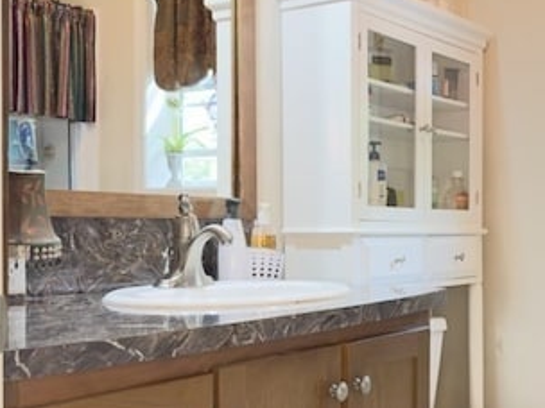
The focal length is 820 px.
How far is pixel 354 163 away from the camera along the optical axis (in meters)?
2.07

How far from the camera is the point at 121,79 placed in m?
1.87

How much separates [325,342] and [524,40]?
1571 mm

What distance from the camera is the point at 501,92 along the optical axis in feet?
8.48

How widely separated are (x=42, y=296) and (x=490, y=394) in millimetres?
1521

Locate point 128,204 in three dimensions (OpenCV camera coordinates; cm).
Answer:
(-30, 0, 183)

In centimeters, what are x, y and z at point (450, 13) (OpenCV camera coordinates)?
(55, -59, 254)

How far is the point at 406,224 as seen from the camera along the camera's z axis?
224 centimetres

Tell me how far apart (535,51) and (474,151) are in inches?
14.3

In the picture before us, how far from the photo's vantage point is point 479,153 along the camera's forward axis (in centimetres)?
255

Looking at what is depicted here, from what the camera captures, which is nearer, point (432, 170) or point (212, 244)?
point (212, 244)

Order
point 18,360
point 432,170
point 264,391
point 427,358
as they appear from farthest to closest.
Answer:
point 432,170
point 427,358
point 264,391
point 18,360

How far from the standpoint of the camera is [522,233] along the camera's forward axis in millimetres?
2516

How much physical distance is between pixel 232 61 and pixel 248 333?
1076mm

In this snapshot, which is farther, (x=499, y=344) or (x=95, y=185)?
(x=499, y=344)

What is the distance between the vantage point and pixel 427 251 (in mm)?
2299

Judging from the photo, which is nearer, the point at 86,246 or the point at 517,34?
the point at 86,246

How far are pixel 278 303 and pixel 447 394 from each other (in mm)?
1428

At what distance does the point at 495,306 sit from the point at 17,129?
156cm

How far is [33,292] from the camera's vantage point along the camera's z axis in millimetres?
1618

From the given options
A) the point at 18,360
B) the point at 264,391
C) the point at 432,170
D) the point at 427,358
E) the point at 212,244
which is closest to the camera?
the point at 18,360

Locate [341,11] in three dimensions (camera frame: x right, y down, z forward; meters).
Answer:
(0.18, -0.48, 2.09)

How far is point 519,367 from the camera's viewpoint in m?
2.50
